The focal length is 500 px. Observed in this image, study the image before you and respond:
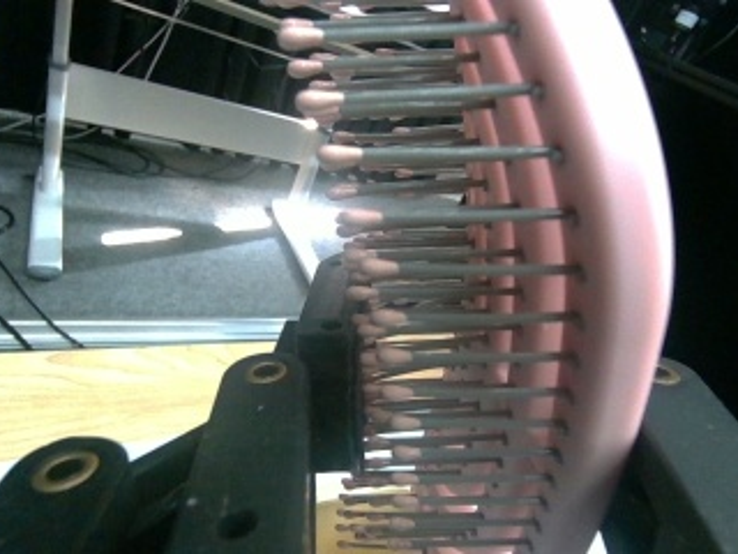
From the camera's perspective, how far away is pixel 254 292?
4.910 feet

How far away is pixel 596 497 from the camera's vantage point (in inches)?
2.73

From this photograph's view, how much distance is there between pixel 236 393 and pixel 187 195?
1.837 meters

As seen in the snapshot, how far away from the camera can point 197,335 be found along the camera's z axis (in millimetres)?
1270

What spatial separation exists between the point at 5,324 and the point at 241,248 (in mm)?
688

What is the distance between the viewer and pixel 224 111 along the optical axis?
1.525 meters

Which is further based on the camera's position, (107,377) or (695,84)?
(695,84)

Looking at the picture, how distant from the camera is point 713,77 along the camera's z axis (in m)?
1.047

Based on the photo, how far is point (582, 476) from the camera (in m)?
0.068

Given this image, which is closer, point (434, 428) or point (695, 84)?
point (434, 428)

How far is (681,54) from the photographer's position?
112.9 centimetres

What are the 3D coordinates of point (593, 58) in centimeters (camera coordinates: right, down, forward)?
(2.5, -2.4, 5.4)

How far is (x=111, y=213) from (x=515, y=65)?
167.2 cm

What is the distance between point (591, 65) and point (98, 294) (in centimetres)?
138.8

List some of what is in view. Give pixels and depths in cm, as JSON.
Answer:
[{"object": "brush", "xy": [543, 287], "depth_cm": 6.4}]

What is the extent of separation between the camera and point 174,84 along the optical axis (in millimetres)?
1661

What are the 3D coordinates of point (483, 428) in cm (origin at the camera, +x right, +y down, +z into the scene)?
(1.6, 2.2, 7.1)

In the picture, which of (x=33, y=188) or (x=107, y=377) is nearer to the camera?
(x=107, y=377)
